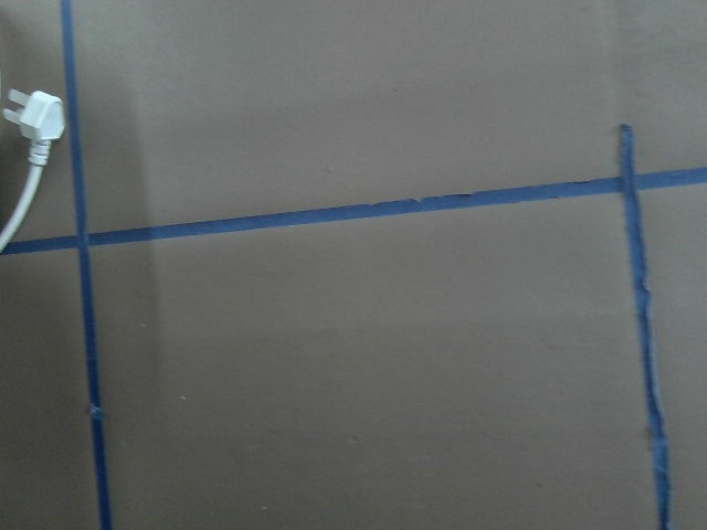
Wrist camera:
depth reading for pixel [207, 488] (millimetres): 384
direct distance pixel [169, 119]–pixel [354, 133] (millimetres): 146
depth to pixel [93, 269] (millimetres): 407
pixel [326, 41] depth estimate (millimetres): 371
